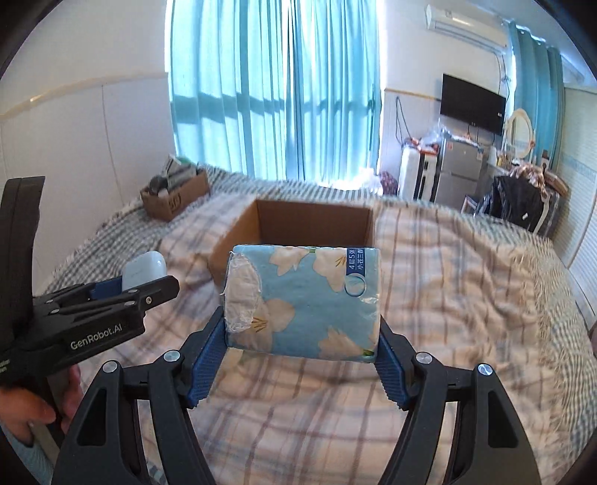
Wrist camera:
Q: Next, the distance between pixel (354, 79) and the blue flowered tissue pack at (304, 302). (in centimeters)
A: About 247.1 centimeters
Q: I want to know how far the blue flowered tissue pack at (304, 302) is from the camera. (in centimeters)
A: About 9.6 centimeters
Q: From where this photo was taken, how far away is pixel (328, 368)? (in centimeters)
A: About 27.2 centimeters
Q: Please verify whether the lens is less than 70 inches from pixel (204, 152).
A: Yep
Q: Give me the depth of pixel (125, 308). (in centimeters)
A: About 9.7 centimeters
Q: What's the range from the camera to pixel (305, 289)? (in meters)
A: About 0.097 meters
